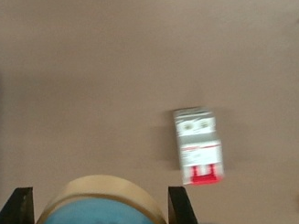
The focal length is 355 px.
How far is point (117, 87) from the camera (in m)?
0.416
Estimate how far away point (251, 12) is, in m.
0.388
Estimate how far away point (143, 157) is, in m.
0.435
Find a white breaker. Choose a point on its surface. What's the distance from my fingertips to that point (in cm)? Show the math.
Where the fingertips would meet: pixel (99, 201), depth ≈ 16.4 cm
White breaker: pixel (197, 145), depth ≈ 36.1 cm
Forward = object depth − fingertip depth = 36.1 − 16.4 = 19.7 cm
Right of the fingertips ≈ 8.7 cm
Down from the fingertips ≈ 1.5 cm
Straight-line distance = √(forward² + right² + down²) = √(19.7² + 8.7² + 1.5²) = 21.6 cm
